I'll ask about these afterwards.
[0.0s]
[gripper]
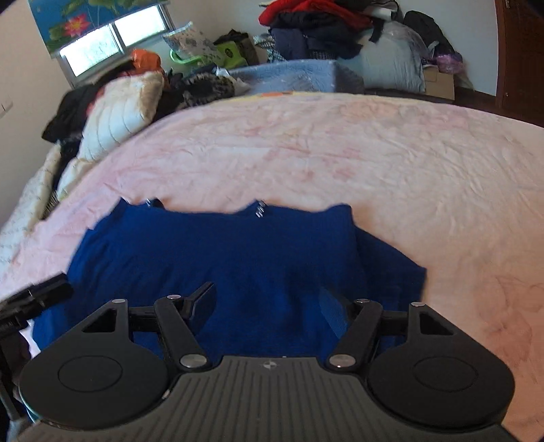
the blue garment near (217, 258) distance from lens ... 8.9 inches
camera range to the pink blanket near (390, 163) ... 10.1 inches
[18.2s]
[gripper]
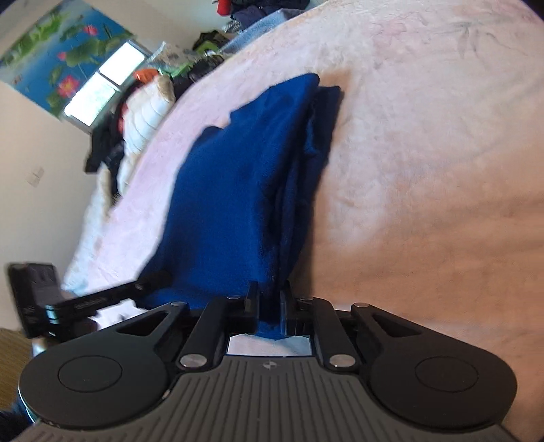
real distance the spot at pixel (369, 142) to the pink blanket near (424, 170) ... 2.1 inches
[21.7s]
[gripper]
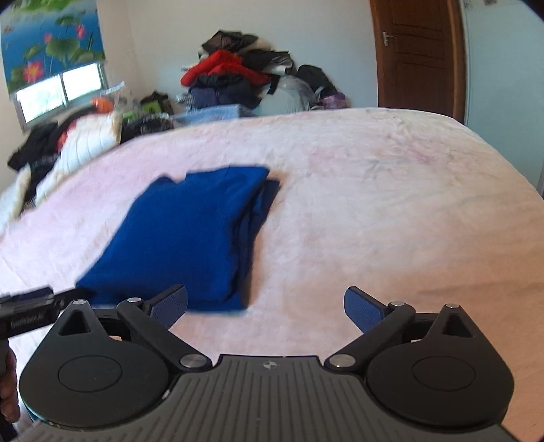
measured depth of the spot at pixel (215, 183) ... 14.4 inches
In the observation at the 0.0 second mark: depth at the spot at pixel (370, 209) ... 8.8 inches
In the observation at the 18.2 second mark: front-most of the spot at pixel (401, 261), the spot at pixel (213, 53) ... the spot at pixel (401, 261)
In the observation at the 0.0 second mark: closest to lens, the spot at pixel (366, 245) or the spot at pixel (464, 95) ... the spot at pixel (366, 245)
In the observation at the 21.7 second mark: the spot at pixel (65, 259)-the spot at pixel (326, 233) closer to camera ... the spot at pixel (326, 233)
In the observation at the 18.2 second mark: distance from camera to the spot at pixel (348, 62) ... 9.3 inches
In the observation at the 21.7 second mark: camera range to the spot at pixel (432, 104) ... 71.4 inches
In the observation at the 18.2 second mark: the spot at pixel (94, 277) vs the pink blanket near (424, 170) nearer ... the pink blanket near (424, 170)
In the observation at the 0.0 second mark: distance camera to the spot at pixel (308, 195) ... 10.3 inches
